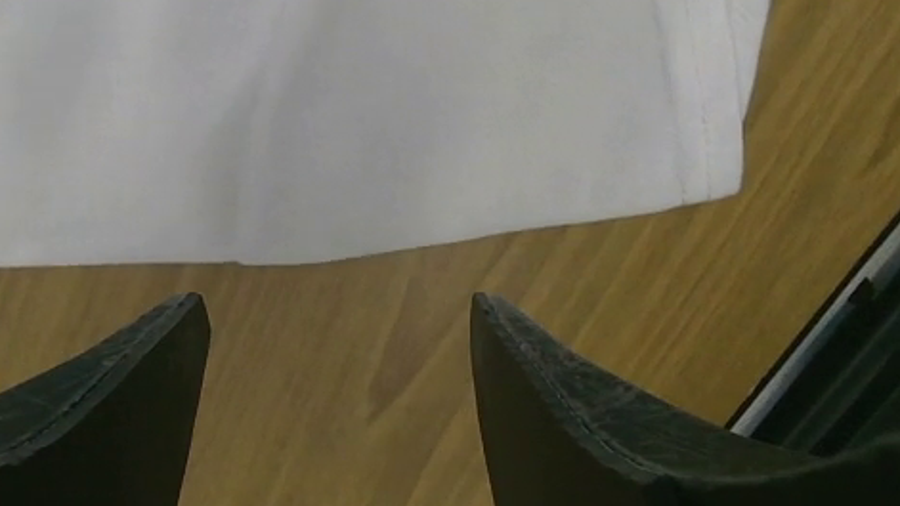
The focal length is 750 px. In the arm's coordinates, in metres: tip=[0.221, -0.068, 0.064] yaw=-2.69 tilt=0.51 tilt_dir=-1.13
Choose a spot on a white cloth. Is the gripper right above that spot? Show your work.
White cloth: pixel (90, 10)
Going straight down, the gripper lands at: (343, 214)
Gap right in the picture ≈ -0.057 m
Gap up in the picture ≈ 0.053 m
Picture right, in the arm's axes = (cos(yaw), sin(yaw)) = (cos(-2.69), sin(-2.69)) = (-0.900, -0.436)
Picture up, in the arm's axes = (-sin(yaw), cos(yaw)) = (0.436, -0.900)
Move = gap right × picture right + gap up × picture up = -0.057 × (-0.900, -0.436) + 0.053 × (0.436, -0.900) = (0.074, -0.023) m
New position = tip + move = (0.221, -0.068) + (0.074, -0.023) = (0.295, -0.091) m
Length of the move = √(0.074² + (-0.023)²) = 0.077 m
Lined up (within 0.02 m)? 0.077 ≥ 0.02, so no
